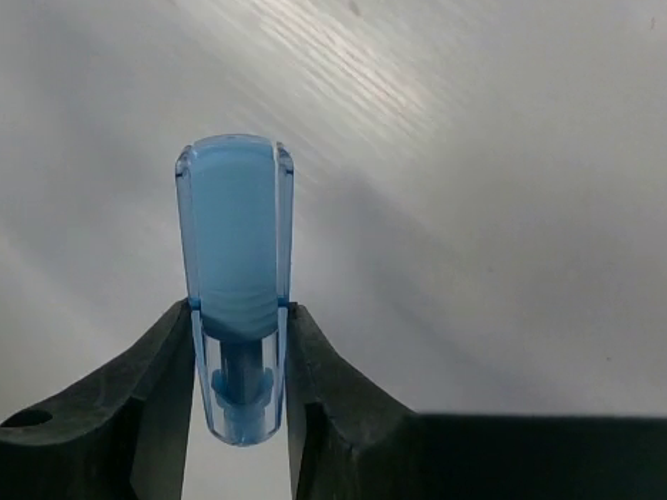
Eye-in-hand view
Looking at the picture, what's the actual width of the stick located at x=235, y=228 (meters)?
That'd be about 0.024 m.
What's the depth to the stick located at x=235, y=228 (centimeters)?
Roughly 12.3 cm.
